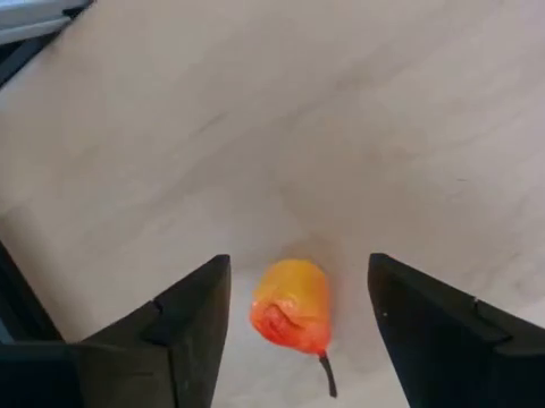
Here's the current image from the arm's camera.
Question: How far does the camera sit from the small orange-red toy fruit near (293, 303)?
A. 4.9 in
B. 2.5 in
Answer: A.

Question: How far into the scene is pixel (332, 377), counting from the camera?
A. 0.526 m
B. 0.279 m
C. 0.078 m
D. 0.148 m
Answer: D.

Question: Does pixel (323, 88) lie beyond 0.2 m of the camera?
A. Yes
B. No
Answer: B.

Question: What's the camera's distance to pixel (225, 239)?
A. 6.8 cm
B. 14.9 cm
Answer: B.

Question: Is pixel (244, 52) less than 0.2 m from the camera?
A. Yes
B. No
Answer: A.

